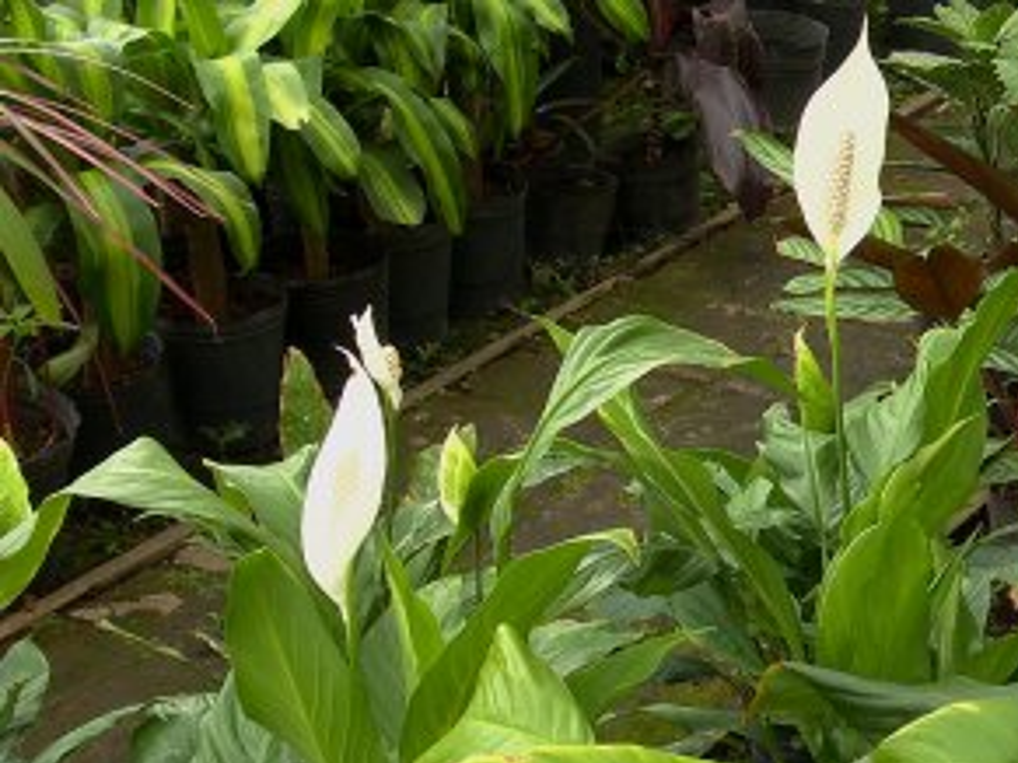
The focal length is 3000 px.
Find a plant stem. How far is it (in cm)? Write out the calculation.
Pixel: (837, 393)
Endpoints: (827, 260), (844, 519)
Apparent size = sqrt((844 - 827)^2 + (519 - 260)^2) = 260 px
Actual size ≈ 16.6 cm
Depth = focal length * actual size / apparent size = 3000 * 16.6 / 260 = 191.5 cm
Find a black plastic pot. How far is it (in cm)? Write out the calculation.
Pixel: (232, 376)
Endpoints: (222, 456), (250, 285)
Apparent size = sqrt((250 - 222)^2 + (456 - 285)^2) = 173 px
Actual size ≈ 19.6 cm
Depth = focal length * actual size / apparent size = 3000 * 19.6 / 173 = 339.9 cm
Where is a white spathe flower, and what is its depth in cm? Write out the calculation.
Pixel: (344, 488)
Endpoints: (327, 593), (365, 372)
Apparent size = sqrt((365 - 327)^2 + (593 - 372)^2) = 224 px
Actual size ≈ 12.4 cm
Depth = focal length * actual size / apparent size = 3000 * 12.4 / 224 = 166.1 cm
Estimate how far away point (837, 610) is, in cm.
192.6
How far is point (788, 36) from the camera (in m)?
4.85
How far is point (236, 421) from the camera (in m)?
3.41
